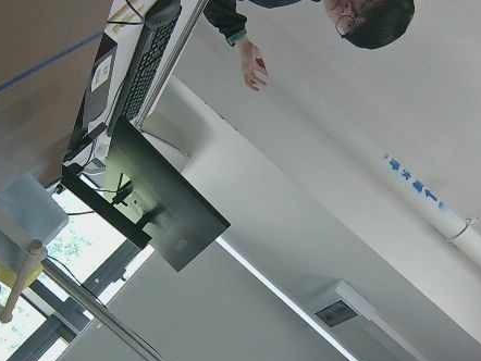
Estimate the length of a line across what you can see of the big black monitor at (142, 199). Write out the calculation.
Real span ~ 31.1 cm
Opposite edges: (107, 164), (197, 255)
Span in the image = sqrt((197 - 107)**2 + (255 - 164)**2) = 128 px
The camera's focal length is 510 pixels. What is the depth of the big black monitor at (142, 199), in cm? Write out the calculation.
Depth = focal length * real span / span in the image = 510 * 31.1 / 128 = 123.9 cm
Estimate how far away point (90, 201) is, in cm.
123.2
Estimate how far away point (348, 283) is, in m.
2.620
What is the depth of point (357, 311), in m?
2.592
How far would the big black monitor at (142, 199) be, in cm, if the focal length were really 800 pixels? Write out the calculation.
Depth = focal length * real span / span in the image = 800 * 31.1 / 128 = 194.4 cm
